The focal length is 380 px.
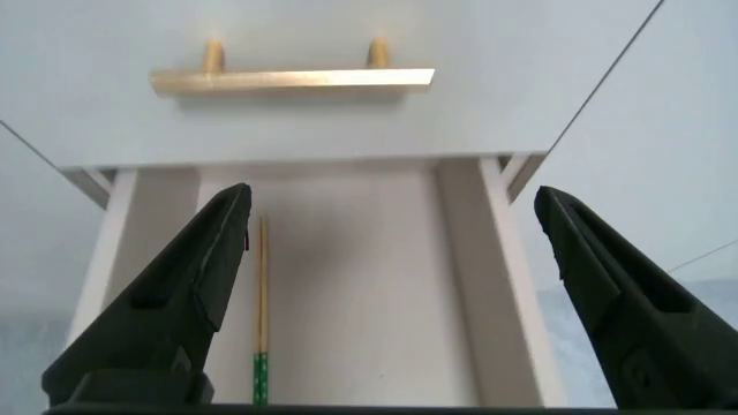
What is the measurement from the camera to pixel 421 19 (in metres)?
0.23

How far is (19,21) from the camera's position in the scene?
0.643ft

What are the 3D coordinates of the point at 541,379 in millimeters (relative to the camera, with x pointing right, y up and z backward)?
(139, -138, -302)

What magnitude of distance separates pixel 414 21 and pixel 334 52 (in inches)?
2.08

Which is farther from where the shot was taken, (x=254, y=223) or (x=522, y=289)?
(x=254, y=223)

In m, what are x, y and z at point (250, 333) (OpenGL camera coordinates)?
(-0.136, -0.145, -0.437)

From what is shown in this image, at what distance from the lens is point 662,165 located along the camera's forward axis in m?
0.43

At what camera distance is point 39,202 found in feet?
1.07

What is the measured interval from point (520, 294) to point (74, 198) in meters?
0.40

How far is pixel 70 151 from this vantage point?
28.1 cm

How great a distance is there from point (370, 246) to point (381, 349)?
133 mm

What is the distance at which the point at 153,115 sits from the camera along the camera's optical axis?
26.3 centimetres

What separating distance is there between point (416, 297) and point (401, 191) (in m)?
0.16

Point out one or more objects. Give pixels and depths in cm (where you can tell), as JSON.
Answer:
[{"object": "chopsticks", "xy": [261, 301], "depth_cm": 45.4}, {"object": "drawer", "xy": [472, 265]}]

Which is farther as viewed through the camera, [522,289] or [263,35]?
[522,289]

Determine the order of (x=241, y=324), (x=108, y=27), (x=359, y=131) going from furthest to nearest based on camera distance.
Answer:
(x=241, y=324) → (x=359, y=131) → (x=108, y=27)

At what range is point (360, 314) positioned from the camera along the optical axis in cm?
45.7

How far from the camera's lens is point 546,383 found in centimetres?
30.1
